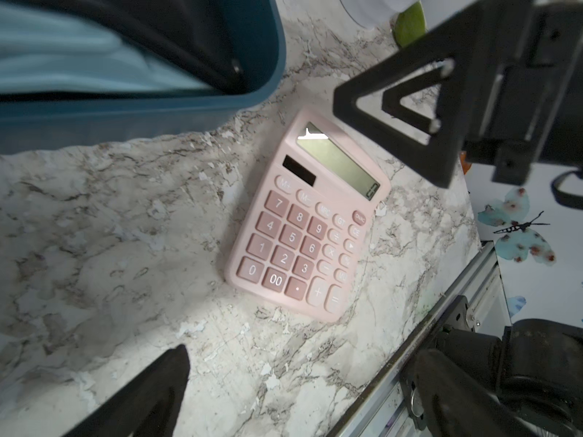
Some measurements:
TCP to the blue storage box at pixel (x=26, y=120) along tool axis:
27 mm
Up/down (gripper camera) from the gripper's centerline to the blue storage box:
Up
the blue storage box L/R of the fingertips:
Left
